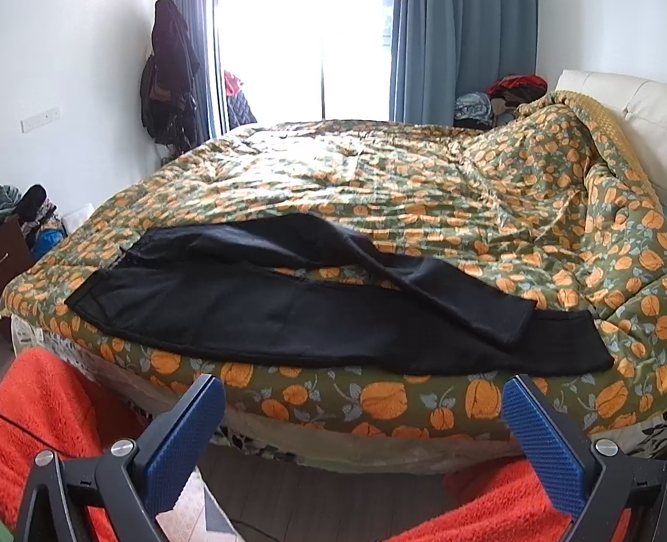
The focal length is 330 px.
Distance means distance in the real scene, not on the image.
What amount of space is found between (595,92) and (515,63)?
1.453 m

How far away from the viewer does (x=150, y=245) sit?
662 mm

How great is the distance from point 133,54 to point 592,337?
3.173 meters

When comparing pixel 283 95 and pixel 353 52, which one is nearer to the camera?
pixel 353 52

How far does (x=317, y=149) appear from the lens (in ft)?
4.375

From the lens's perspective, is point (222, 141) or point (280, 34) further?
point (280, 34)

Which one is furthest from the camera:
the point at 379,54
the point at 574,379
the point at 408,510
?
the point at 379,54

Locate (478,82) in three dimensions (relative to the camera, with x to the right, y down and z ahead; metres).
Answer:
(1.110, -1.522, 2.102)

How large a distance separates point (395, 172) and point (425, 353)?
2.705 feet

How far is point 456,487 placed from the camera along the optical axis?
461mm

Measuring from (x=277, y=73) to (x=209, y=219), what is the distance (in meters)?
2.744

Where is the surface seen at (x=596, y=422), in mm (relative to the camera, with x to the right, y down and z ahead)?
(338, 197, 289)

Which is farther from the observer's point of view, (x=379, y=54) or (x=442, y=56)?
(x=379, y=54)

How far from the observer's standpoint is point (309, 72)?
2669 millimetres

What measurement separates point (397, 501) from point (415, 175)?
0.968m

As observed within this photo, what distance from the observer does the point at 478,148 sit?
118.5cm

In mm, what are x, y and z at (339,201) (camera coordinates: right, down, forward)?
(14, -180, 832)

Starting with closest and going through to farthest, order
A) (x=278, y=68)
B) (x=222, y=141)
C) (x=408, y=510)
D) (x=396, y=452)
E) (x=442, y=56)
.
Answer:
1. (x=396, y=452)
2. (x=408, y=510)
3. (x=222, y=141)
4. (x=442, y=56)
5. (x=278, y=68)

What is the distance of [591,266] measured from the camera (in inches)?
20.84

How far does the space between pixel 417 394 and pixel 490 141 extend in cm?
116.0

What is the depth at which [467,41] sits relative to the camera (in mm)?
1932

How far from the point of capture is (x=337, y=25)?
230.3 cm

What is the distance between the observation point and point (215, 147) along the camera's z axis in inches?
59.19
